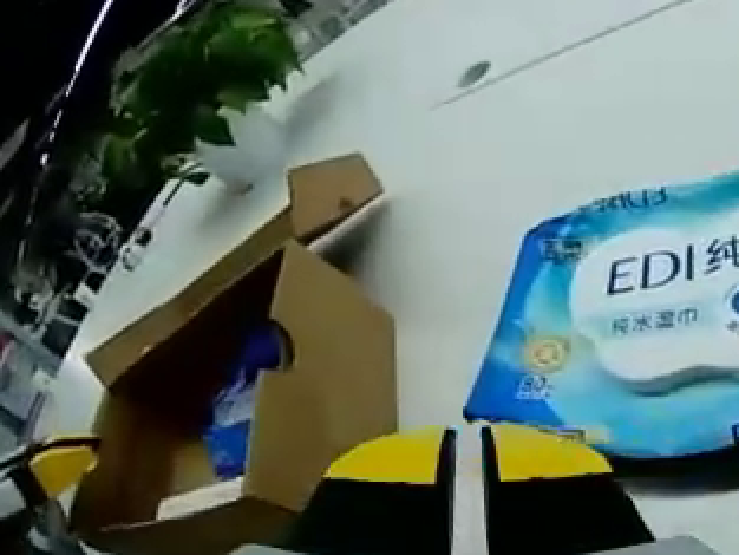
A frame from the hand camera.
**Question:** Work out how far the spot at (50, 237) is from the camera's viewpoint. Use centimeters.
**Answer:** Roughly 476.4 centimeters.

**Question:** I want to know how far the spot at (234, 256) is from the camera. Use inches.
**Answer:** Depth: 19.5 inches.

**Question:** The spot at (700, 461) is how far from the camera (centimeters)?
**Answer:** 14.6 centimeters, roughly.

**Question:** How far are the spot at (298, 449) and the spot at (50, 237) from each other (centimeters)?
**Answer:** It's about 580.5 centimeters.

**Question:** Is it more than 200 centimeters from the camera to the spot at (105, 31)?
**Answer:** yep

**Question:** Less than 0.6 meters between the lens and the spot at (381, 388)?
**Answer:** yep

